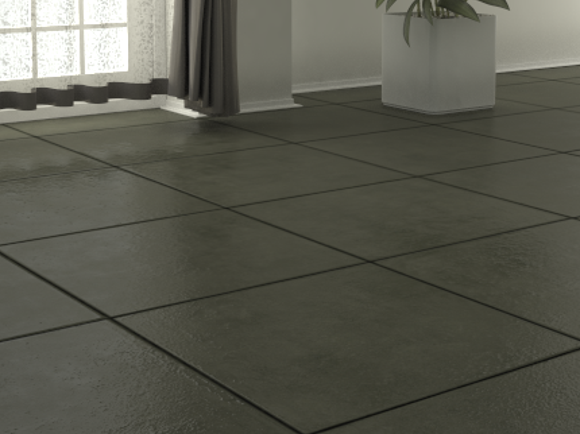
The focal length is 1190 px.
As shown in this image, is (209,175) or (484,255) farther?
(209,175)

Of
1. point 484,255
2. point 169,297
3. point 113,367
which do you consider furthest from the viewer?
point 484,255

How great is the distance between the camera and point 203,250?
8.59 ft

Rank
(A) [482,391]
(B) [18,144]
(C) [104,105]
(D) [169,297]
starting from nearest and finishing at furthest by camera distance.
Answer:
(A) [482,391]
(D) [169,297]
(B) [18,144]
(C) [104,105]

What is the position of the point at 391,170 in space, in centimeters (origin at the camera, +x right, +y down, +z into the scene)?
(29, -13, 339)

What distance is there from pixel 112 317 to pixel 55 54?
1.89 m

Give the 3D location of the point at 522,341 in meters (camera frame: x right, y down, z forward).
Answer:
(0.40, 0.21, 2.04)

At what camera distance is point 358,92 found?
4.90 meters

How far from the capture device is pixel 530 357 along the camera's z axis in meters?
1.97

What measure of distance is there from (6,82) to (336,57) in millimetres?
1578

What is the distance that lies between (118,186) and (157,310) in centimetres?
105

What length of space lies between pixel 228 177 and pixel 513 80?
7.54ft

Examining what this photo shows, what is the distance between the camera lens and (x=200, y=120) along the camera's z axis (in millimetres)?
4241

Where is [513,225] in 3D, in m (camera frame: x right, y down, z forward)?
(0.52, 0.02, 2.78)

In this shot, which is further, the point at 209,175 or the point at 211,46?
the point at 211,46

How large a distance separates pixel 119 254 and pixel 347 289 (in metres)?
0.54

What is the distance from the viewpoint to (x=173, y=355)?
201 cm

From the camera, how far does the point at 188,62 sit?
3984mm

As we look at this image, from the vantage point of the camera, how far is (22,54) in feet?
12.5

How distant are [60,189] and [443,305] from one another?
1337 millimetres

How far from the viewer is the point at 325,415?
176cm

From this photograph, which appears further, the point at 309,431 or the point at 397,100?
the point at 397,100

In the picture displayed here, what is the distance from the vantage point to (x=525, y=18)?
556 centimetres
